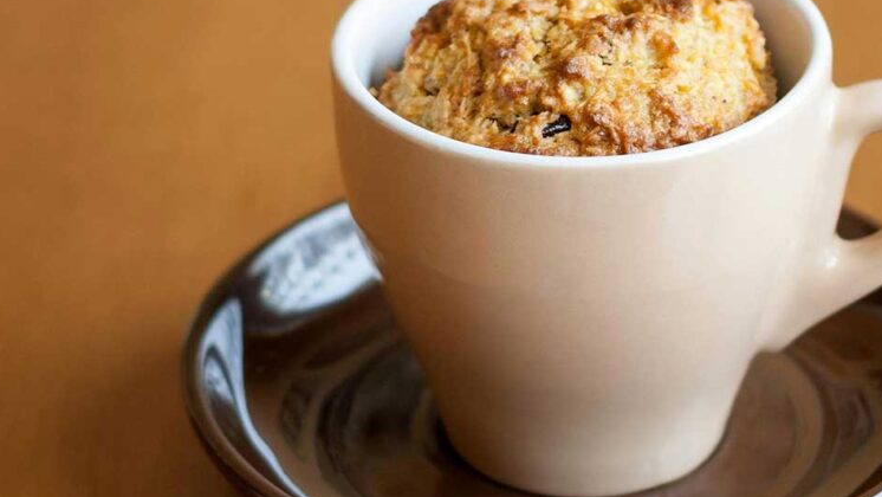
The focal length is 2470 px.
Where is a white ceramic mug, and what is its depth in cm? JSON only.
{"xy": [618, 244], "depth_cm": 41.1}
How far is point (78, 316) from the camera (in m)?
0.52
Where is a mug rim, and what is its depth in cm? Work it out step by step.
Position in the image: (523, 159)
Edge pixels: (330, 57), (828, 43)
Size in the image = √((828 - 330)² + (57 - 43)²) = 498 px
Real size ≈ 8.7 cm
Depth = focal length · real size / size in the image = 2470 · 8.7 / 498 = 43.2 cm
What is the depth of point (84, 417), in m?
0.49
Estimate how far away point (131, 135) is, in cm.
60.0
